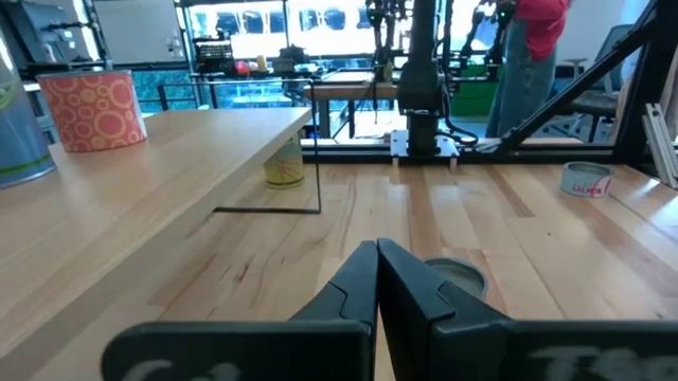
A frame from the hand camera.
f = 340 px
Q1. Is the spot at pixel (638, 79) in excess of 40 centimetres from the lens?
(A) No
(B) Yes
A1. B

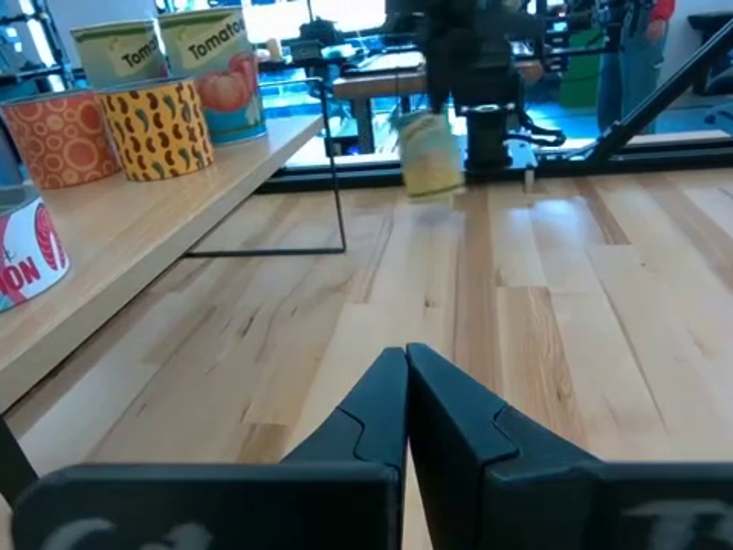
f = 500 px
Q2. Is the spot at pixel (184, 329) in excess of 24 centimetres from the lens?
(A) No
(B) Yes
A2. B

